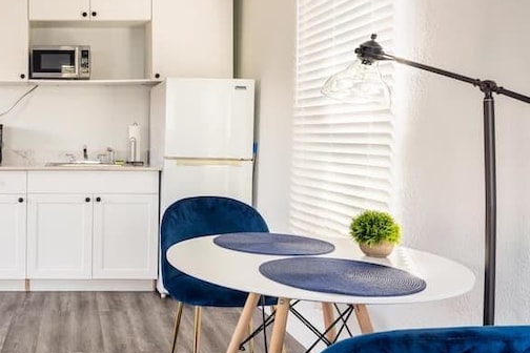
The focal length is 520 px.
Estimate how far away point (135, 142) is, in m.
4.055
